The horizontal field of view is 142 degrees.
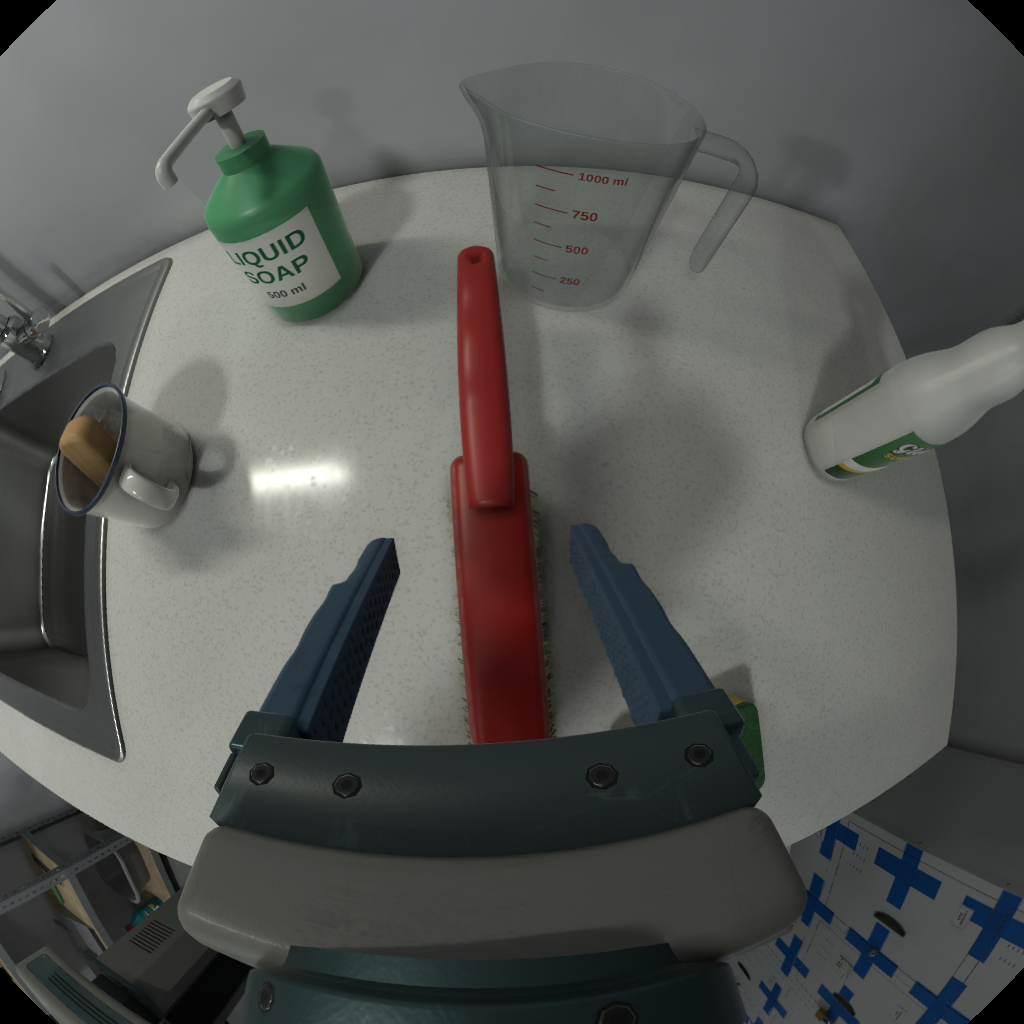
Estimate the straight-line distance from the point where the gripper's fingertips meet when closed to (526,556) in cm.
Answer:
2.0

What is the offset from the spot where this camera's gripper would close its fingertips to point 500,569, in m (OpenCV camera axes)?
(0.007, 0.009, 0.005)

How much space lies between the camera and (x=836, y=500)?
9.71 inches

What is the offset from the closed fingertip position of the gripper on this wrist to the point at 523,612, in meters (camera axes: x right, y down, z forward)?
(0.017, 0.027, 0.003)

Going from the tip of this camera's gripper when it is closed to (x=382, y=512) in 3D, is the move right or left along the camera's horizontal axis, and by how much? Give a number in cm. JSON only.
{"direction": "left", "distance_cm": 6.5}

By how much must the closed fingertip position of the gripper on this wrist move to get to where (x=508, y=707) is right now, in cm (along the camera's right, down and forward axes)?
(1.0, 6.8, -0.4)

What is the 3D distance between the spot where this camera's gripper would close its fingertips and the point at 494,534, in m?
0.010

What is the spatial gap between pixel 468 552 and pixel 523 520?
0.027 metres

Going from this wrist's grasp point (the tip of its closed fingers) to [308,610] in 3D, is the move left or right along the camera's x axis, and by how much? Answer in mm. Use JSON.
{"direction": "left", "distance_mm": 112}

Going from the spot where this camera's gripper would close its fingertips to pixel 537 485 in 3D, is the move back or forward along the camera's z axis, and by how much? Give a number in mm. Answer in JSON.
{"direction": "forward", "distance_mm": 75}

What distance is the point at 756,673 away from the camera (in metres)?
0.224

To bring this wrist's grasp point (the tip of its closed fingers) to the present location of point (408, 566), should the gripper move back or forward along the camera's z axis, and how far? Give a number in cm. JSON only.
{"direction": "forward", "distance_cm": 6.5}

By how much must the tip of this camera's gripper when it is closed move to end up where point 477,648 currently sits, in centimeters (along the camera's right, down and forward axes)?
(-0.3, 4.2, 0.0)

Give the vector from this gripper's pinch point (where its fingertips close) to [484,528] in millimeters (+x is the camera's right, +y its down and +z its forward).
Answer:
(0, -8, 8)

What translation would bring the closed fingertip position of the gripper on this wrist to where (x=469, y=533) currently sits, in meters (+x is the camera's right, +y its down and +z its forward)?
(-0.006, -0.006, 0.008)

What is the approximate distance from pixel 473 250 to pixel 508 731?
0.236 meters

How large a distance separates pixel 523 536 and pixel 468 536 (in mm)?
23

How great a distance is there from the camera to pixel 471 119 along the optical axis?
0.242m

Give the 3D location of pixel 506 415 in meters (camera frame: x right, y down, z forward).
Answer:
(-0.002, -0.042, 0.178)

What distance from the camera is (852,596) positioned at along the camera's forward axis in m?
0.234
